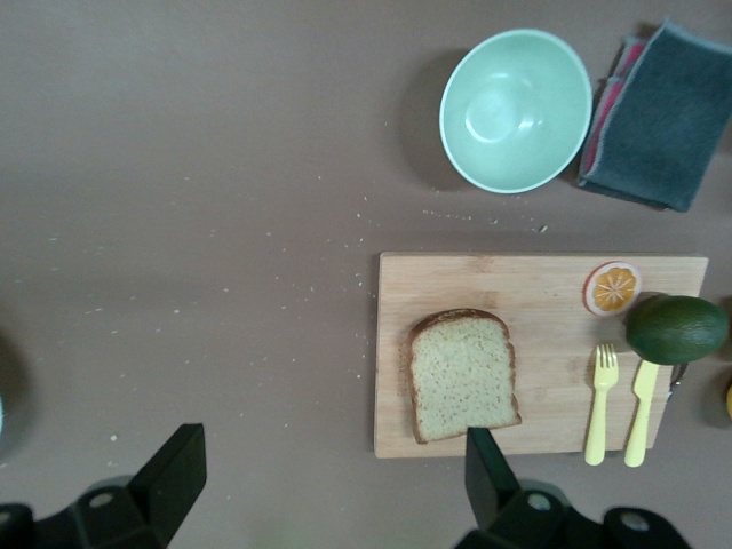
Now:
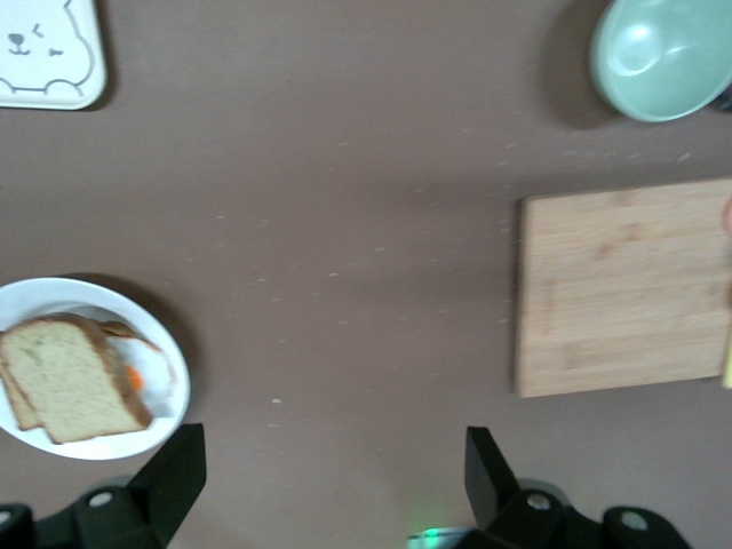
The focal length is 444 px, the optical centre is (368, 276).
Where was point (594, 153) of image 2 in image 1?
[453, 215]
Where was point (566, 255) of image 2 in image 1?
[421, 316]
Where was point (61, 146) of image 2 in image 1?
out of view
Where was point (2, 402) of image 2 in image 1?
out of view
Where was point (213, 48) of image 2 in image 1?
[48, 64]
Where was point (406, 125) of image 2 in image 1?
[256, 166]
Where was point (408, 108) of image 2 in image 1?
[259, 149]
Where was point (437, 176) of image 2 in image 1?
[289, 222]
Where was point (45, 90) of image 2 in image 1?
out of view
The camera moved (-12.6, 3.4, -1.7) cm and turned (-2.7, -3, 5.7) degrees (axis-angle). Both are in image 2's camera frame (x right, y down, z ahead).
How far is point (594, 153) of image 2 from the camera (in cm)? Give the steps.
In image 1: (453, 215)
Lens distortion: small
Corrected for the turn = (453, 215) rotated by (2.7, 3, -5.7) degrees = (470, 183)
Parallax in x = 470 - 594 = -124 px
Pixels from centre = 470 - 368 = 102 px
Depth = (focal length · move right - pixels from centre · move ahead) / parallax = (444 · (-12.6) - 102 · (-1.7)) / (-124) = (-5594.4 - (-173.4)) / (-124) = -5421 / (-124) = 43.7 cm
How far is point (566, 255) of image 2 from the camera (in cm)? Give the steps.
In image 1: (421, 316)
Lens distortion: small
Corrected for the turn = (421, 316) rotated by (2.7, 3, -5.7) degrees = (447, 289)
Parallax in x = 447 - 566 = -119 px
Pixels from centre = 447 - 368 = 79 px
Depth = (focal length · move right - pixels from centre · move ahead) / parallax = (444 · (-12.6) - 79 · (-1.7)) / (-119) = (-5594.4 - (-134.3)) / (-119) = -5460.1 / (-119) = 45.9 cm
